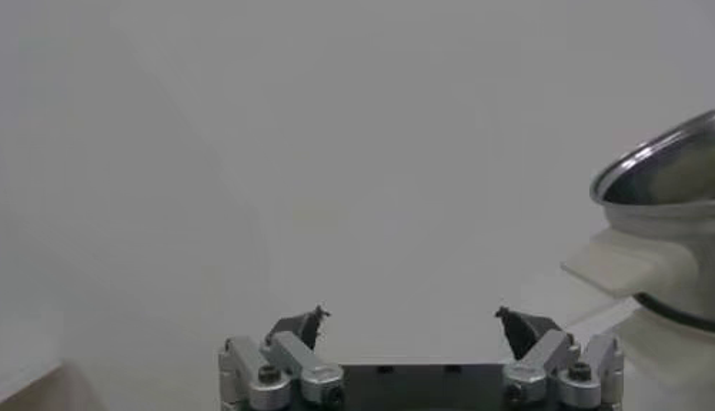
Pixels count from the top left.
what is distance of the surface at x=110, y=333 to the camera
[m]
0.627 m
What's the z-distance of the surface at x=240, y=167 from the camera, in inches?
23.5 in
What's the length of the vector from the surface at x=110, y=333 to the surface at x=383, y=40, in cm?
51.1 cm
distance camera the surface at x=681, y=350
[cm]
25.3 cm
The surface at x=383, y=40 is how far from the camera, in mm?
570 mm
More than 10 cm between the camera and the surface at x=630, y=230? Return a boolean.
true
